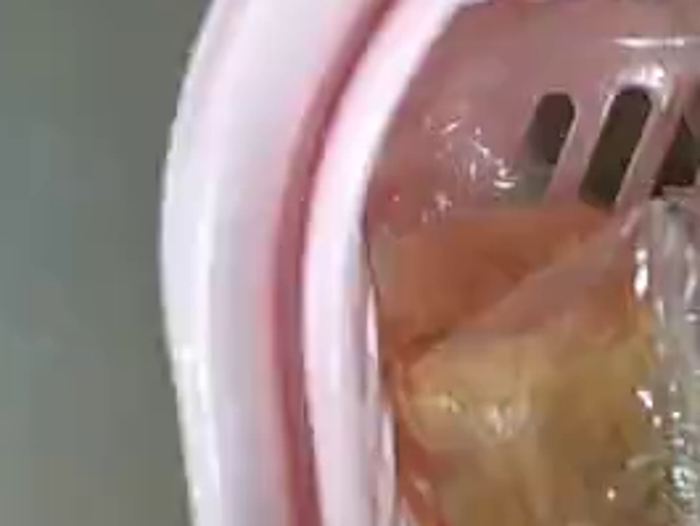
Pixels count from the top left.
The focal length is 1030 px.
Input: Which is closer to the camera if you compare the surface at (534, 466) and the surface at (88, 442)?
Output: The surface at (534, 466).
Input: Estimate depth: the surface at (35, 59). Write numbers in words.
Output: Twenty-eight centimetres.
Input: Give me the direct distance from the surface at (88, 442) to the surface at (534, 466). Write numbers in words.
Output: Sixteen centimetres.
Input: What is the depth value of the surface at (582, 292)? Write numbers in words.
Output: Twenty centimetres.
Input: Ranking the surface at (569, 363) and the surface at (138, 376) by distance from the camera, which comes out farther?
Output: The surface at (138, 376).
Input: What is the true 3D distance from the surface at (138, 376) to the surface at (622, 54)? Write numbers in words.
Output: Sixteen centimetres.
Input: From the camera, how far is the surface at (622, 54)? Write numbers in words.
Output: Twenty-two centimetres.
